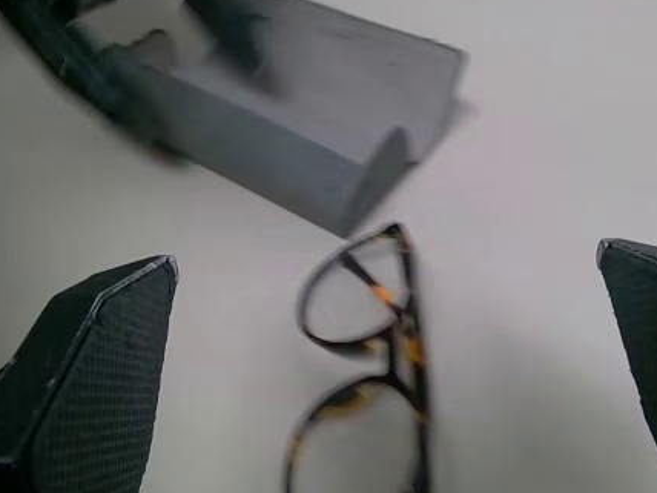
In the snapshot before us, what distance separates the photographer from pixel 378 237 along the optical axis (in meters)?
0.25

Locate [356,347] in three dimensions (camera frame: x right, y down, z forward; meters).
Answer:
(0.010, 0.035, 0.213)

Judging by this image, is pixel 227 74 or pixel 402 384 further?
pixel 227 74

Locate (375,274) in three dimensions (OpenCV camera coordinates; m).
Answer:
(0.019, 0.011, 0.240)

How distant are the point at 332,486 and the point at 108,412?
4.79 inches

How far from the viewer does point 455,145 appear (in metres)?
0.30

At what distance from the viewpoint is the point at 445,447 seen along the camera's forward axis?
18.4cm

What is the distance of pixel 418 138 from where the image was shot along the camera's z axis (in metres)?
0.30

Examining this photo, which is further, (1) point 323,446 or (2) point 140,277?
(1) point 323,446

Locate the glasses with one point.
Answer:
(373,407)

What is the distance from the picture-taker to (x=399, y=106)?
31.9 centimetres

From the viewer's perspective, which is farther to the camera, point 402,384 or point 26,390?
point 402,384

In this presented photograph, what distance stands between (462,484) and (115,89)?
0.653 feet

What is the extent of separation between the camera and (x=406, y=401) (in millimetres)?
197

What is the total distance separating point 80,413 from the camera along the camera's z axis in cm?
6.6

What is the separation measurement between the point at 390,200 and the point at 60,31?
0.15 meters

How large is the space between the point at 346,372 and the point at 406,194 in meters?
0.10

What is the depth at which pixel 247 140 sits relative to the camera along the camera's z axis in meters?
0.26
